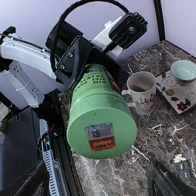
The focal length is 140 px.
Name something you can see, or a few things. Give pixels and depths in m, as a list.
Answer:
- pale teal bowl (185, 70): 0.490 m
- dark grey containers (182, 169): 0.308 m
- patterned tile (183, 91): 0.476 m
- lid (101, 127): 0.090 m

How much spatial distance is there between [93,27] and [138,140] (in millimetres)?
542

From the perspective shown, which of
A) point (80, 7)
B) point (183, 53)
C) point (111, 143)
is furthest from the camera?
point (183, 53)

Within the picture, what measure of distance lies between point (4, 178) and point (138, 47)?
3.345 ft

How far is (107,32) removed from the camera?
0.200 m

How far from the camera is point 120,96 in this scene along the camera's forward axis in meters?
0.107

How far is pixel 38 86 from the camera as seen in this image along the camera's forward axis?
73.4cm

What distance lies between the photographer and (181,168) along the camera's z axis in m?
0.310

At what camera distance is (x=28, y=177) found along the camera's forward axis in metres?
0.067

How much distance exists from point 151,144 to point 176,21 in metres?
0.627

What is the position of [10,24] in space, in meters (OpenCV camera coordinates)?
(-0.384, -0.322, 0.473)

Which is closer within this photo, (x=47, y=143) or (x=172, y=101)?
(x=172, y=101)

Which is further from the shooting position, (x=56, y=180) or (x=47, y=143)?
(x=47, y=143)

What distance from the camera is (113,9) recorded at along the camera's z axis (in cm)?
59.3

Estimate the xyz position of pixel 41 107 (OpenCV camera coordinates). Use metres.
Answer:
(-0.214, 0.035, 0.505)

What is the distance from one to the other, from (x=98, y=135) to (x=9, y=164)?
695mm

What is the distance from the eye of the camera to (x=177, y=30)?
0.618 m

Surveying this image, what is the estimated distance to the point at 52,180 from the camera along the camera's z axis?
17.03 inches
